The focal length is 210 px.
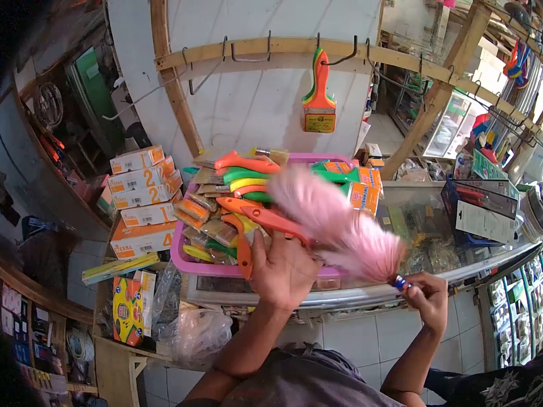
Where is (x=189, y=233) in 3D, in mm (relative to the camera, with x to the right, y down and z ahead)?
(-171, 60, 406)

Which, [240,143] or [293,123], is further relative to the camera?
[240,143]

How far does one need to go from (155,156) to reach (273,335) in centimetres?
57.8

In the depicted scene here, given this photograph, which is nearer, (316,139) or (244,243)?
(244,243)

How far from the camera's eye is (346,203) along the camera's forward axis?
28.3 centimetres

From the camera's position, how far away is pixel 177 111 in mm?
511

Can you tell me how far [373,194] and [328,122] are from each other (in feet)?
0.616

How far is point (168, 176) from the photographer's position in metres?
0.610

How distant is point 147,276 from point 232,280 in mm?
299

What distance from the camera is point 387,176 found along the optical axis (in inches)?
27.08

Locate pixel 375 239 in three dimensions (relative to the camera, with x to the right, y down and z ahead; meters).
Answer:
(0.145, 0.051, 0.266)

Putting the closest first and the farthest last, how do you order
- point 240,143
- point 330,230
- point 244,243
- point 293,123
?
point 330,230
point 244,243
point 293,123
point 240,143

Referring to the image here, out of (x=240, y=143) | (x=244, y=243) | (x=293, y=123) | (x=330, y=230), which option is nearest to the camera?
(x=330, y=230)

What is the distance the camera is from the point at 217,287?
0.485 m

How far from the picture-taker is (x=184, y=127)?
551mm

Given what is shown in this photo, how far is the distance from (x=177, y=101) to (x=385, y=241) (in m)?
0.585

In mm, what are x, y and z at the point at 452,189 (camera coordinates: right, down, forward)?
(573, -51, 479)

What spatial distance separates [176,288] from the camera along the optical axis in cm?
54.5

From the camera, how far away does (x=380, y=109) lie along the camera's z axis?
2716 millimetres

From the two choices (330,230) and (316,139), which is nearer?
(330,230)

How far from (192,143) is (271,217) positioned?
1.409ft

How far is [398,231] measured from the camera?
67.2 cm

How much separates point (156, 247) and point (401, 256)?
2.073 ft
